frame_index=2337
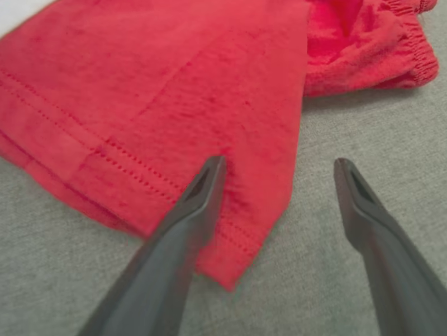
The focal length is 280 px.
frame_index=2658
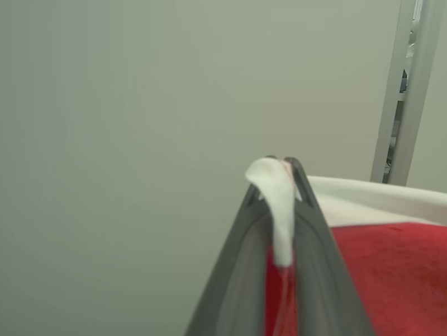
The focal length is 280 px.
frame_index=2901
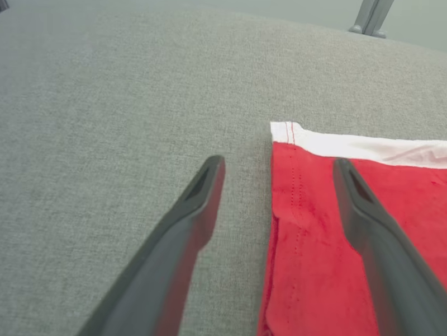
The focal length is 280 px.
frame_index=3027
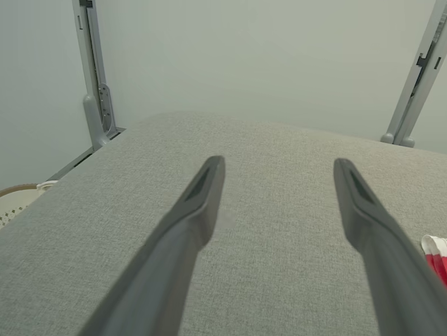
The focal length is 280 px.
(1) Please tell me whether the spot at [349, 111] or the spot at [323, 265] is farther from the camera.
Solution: the spot at [349, 111]
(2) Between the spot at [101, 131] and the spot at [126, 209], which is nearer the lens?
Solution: the spot at [126, 209]
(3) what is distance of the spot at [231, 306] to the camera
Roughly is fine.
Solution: 9 in
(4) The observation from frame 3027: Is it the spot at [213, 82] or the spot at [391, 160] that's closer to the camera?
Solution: the spot at [391, 160]
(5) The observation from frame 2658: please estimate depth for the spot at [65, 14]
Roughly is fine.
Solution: 20 in
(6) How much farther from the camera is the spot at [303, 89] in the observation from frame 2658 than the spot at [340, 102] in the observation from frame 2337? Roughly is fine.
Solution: 14 in
